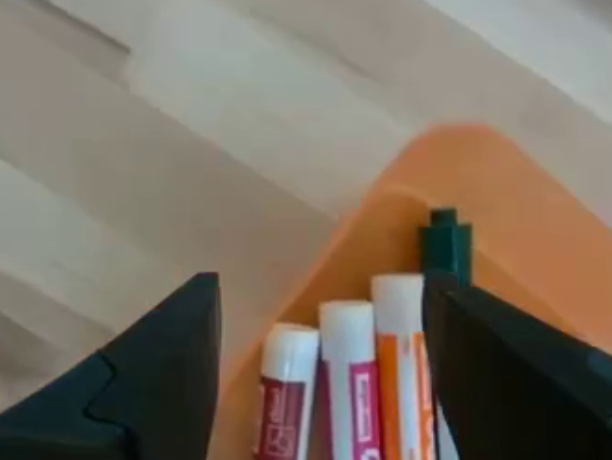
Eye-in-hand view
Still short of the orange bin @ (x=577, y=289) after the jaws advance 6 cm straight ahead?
yes

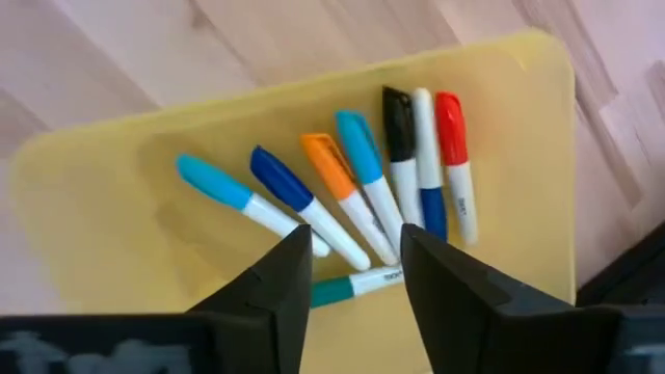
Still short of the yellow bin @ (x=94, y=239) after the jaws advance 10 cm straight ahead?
no

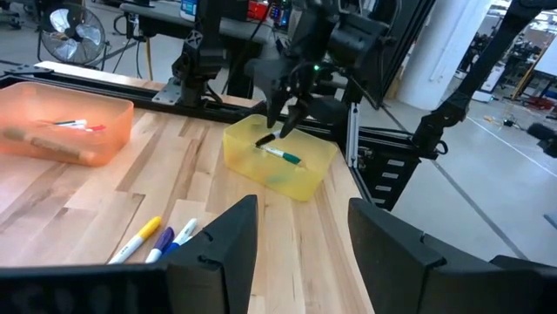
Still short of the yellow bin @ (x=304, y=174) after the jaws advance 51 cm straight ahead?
no

